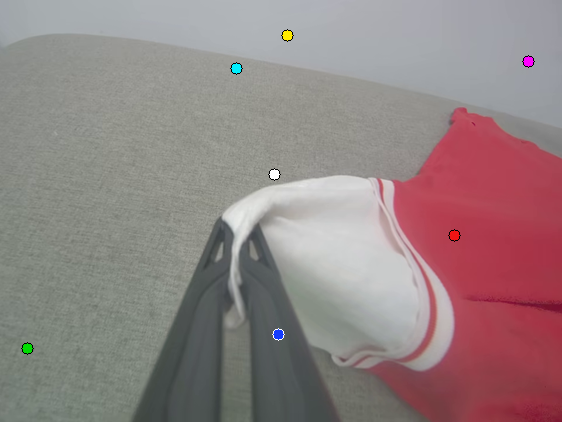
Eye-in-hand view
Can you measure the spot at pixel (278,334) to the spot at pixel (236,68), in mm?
380 millimetres.
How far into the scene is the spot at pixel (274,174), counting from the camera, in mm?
236 millimetres.
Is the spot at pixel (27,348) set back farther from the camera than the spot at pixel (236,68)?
No.
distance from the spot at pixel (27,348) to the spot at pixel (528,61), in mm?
847 millimetres.
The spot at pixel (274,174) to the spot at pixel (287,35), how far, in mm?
435 millimetres.
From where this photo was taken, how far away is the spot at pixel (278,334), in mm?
63 millimetres.
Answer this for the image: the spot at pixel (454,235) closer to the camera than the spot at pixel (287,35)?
Yes.
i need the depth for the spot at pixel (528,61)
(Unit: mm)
579 millimetres.
